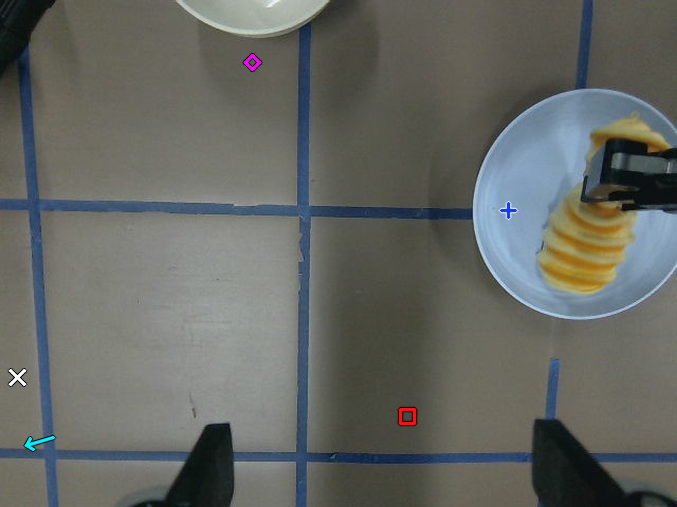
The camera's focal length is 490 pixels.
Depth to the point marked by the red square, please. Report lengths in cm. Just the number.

47.3

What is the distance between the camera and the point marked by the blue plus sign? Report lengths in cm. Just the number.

44.5

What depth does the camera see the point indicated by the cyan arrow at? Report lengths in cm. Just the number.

46.7

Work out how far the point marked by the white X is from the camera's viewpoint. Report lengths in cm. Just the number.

45.8

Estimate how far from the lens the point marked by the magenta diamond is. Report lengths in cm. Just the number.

42.3

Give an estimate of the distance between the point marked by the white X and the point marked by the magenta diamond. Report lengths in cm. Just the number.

36.3

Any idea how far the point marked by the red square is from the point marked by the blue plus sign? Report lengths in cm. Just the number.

21.7

